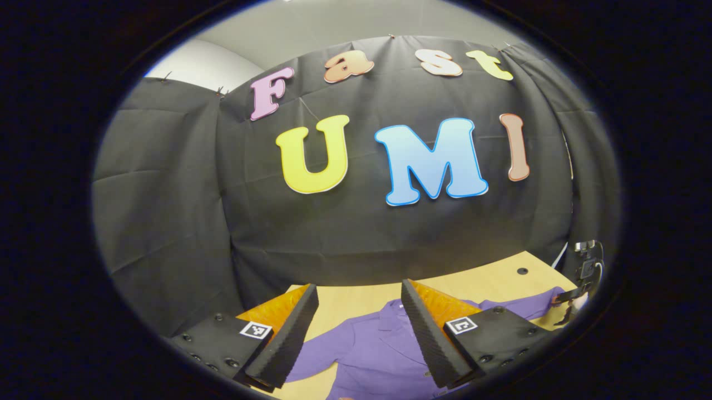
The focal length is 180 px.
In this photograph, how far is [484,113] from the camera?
0.497 m

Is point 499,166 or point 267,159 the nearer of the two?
point 499,166

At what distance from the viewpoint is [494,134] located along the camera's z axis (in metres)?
0.510

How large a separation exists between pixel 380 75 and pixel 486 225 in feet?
2.911

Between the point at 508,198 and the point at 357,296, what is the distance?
79.0 cm

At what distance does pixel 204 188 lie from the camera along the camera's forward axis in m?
0.786

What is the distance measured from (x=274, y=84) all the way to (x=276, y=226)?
94.7 cm

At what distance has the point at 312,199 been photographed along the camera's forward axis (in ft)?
2.501

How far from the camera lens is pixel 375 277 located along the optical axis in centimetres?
71.4

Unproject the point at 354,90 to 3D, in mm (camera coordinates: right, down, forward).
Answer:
(-6, -608, 677)

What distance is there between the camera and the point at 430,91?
56.2 centimetres

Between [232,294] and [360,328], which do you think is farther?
[232,294]

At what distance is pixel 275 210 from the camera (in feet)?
2.668

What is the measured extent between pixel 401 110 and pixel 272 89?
766 mm

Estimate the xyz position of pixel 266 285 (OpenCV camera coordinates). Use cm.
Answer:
(-56.1, 58.1, 90.1)

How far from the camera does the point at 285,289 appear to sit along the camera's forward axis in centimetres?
87.0

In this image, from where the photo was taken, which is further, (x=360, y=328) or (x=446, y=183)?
(x=446, y=183)
